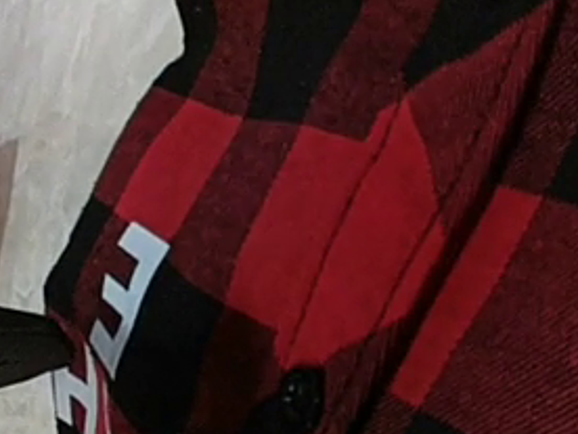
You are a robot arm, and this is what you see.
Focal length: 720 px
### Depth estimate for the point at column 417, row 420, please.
Around 106 millimeters.

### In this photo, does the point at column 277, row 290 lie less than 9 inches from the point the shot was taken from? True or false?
True.

